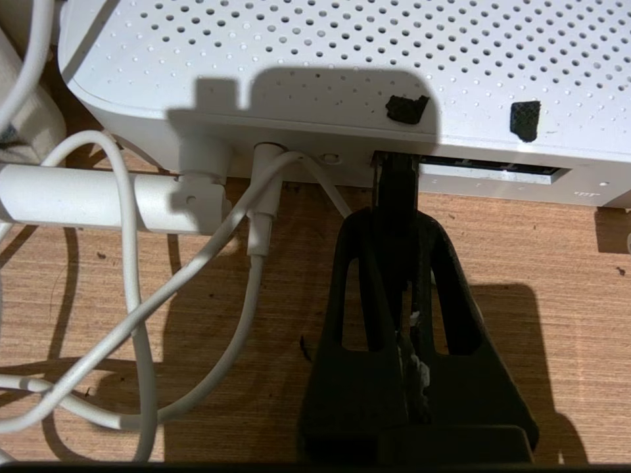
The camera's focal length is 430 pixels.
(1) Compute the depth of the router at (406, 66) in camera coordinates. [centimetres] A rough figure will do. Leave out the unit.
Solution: 10
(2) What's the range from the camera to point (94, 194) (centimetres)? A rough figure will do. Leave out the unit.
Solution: 11
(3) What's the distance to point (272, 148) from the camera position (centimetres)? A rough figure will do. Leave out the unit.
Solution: 11
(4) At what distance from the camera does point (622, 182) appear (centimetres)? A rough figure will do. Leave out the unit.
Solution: 11
